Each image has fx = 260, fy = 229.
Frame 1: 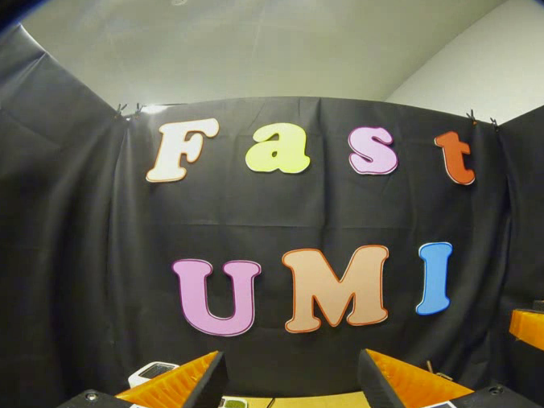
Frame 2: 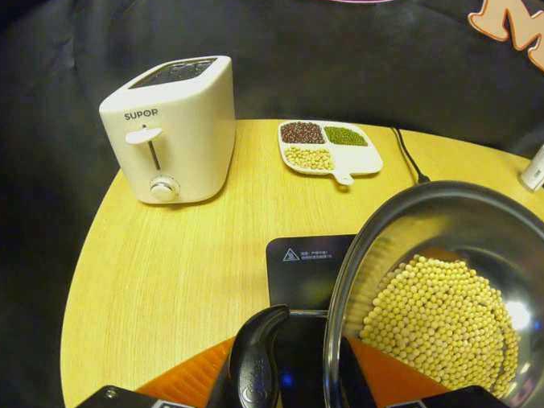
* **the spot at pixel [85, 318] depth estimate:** 20 cm
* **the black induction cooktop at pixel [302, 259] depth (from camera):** 21 cm
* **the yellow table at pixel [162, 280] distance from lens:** 25 cm
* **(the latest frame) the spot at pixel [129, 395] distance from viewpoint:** 6 cm
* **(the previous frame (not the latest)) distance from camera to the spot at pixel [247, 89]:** 131 cm
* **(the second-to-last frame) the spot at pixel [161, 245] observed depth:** 84 cm
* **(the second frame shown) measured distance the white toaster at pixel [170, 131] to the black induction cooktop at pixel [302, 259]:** 19 cm
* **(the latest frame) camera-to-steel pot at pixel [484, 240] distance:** 18 cm
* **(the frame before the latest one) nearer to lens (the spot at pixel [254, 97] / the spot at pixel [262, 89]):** the spot at pixel [254, 97]
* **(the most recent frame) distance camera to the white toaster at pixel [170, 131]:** 24 cm
